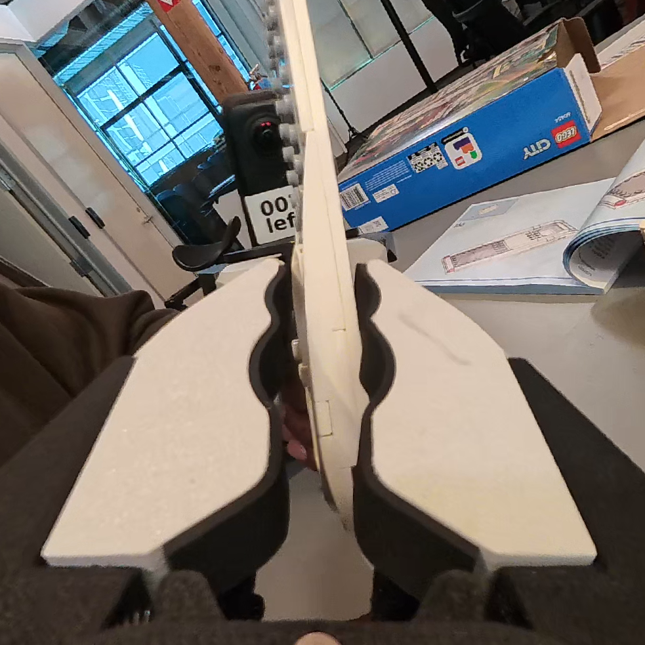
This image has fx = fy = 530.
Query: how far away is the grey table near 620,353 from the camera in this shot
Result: 255mm
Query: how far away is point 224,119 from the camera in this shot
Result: 271mm
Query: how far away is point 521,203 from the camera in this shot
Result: 441mm
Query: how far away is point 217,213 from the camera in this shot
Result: 4108mm
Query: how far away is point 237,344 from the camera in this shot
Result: 98mm
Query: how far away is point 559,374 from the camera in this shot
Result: 269mm
